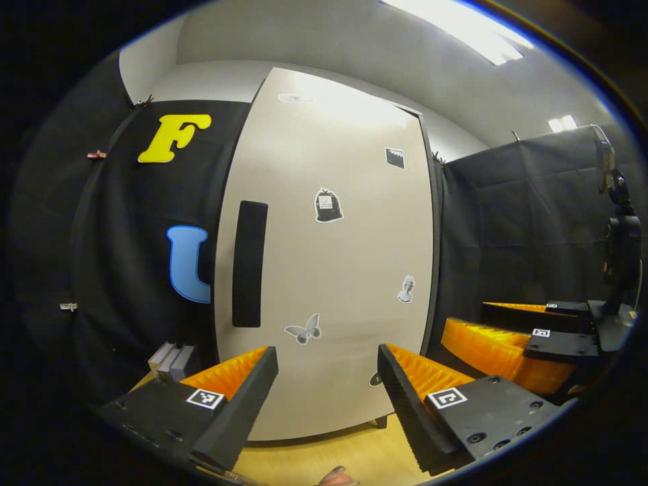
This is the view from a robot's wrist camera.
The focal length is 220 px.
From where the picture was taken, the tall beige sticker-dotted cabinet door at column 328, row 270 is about 32.1 cm away.
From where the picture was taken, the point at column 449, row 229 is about 117.5 cm away.
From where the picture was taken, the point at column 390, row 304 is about 34.1 cm away.
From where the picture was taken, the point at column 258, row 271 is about 29.4 cm away.
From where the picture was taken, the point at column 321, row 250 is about 32.1 cm away.
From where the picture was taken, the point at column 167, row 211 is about 64.9 cm away.
